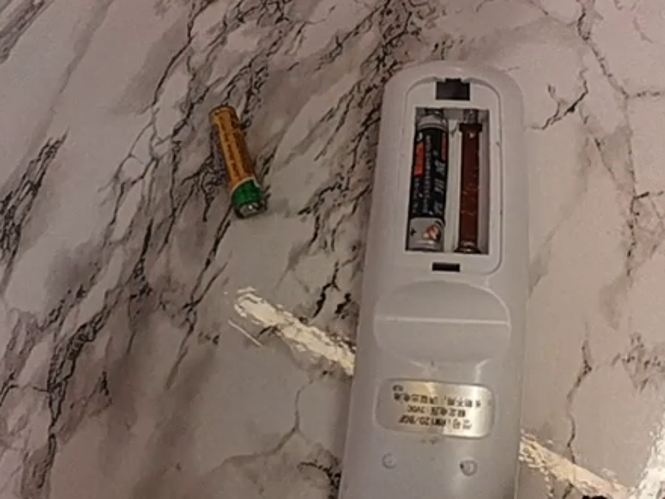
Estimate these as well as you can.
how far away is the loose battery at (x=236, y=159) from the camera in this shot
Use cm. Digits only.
16.4
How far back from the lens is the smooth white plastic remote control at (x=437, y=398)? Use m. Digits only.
0.113
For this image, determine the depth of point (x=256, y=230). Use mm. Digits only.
164
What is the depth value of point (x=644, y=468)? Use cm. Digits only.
11.3
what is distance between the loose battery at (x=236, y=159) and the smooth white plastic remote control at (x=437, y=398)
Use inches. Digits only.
3.9
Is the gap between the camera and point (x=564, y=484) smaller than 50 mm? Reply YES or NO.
NO
